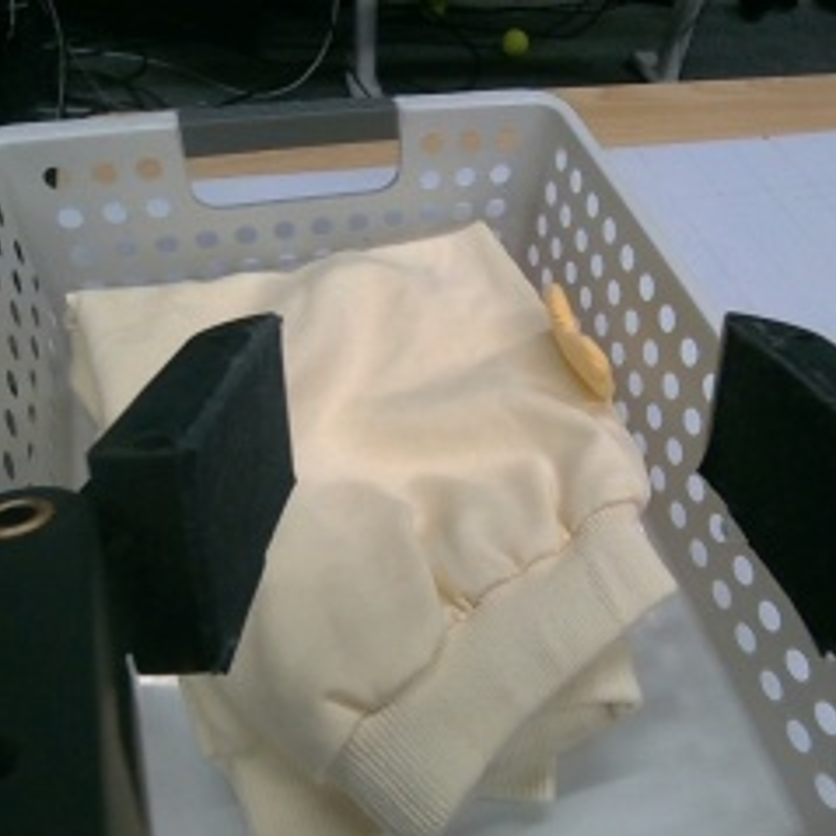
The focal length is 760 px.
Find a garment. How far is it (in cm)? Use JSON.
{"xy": [463, 578], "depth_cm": 19.5}
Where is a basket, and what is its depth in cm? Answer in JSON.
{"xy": [89, 211], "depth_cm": 26.3}
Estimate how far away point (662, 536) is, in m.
0.263
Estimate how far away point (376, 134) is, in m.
0.280
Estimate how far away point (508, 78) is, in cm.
169.4
